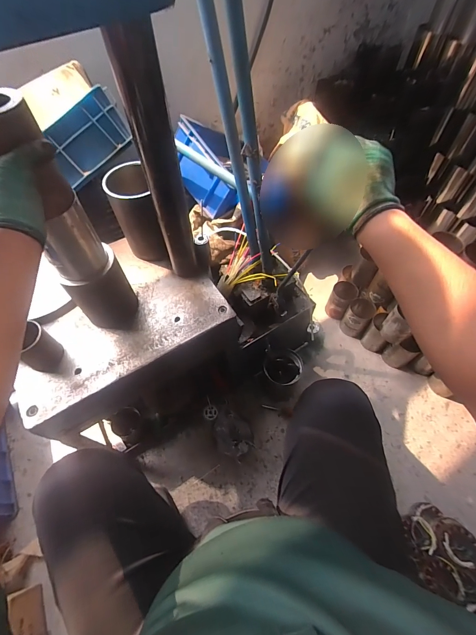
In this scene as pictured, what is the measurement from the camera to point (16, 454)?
2.989 ft

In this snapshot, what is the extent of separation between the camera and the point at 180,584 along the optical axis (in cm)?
34.5

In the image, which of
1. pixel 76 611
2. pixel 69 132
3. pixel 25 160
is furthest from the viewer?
pixel 69 132

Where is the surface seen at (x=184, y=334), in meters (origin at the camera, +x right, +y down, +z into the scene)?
(-0.115, 0.036, 0.635)

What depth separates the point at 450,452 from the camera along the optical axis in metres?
0.877

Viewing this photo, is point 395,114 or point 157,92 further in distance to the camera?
point 395,114

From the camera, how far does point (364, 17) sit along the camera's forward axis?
118.7 cm

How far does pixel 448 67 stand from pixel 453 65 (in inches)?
0.69

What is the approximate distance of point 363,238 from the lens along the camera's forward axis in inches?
13.62

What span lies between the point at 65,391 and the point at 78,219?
33.0cm

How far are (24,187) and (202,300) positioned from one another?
1.298ft

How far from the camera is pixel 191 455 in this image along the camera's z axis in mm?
912

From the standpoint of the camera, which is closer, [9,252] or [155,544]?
[9,252]

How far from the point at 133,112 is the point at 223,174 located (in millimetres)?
415

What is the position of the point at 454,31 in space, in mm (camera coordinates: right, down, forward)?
(778, -1025, 1057)

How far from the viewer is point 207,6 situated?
45.1 centimetres

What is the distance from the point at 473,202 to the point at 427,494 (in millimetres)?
1159

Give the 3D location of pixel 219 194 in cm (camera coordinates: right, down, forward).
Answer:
(-5.3, -36.1, 86.2)

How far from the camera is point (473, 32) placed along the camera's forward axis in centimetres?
101.9

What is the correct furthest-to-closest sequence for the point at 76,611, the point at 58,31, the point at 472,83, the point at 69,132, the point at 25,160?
the point at 472,83 → the point at 69,132 → the point at 76,611 → the point at 25,160 → the point at 58,31

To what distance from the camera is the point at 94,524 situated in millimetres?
429

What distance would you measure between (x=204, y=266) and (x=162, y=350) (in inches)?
9.40
